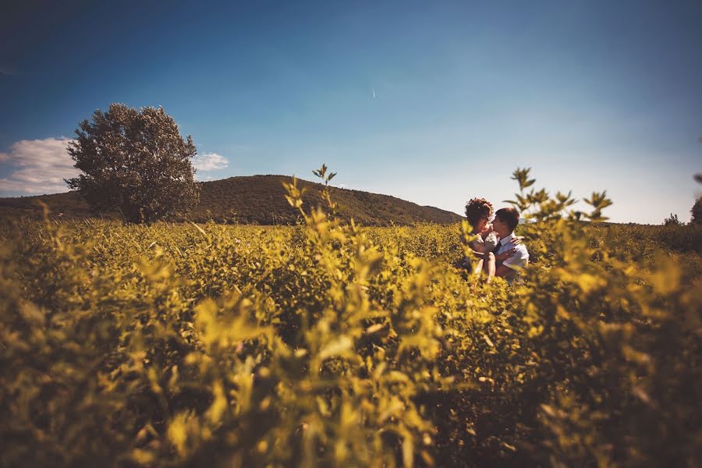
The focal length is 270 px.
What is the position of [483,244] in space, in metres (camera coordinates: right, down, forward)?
(2.11, 0.17, 4.34)

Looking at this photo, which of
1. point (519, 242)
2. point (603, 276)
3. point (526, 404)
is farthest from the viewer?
point (519, 242)

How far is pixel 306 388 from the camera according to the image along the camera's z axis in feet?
2.92

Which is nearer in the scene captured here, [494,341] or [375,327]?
[375,327]

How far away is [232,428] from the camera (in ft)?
3.13

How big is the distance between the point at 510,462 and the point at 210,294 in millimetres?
2520

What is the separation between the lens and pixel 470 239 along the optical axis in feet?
7.00

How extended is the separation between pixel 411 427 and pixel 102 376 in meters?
1.39

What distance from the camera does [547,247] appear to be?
205cm

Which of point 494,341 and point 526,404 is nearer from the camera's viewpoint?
point 526,404

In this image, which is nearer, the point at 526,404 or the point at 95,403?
the point at 95,403

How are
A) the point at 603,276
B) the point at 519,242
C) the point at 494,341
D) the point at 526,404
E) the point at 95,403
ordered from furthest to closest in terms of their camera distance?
the point at 519,242
the point at 494,341
the point at 526,404
the point at 603,276
the point at 95,403

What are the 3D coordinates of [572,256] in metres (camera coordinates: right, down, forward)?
(1.14, 0.11, 1.40)

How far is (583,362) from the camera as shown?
1328mm

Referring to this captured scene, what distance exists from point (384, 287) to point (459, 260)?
119 inches

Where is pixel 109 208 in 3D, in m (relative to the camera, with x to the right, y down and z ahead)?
(-20.91, -2.20, 23.59)

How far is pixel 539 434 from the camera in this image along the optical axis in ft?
4.88

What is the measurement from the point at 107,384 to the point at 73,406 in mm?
148

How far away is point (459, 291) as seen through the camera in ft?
7.92

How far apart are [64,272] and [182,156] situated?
30.2 m

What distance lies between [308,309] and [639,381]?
1.67m

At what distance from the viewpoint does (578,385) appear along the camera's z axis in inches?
52.6

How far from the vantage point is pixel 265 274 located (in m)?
2.34
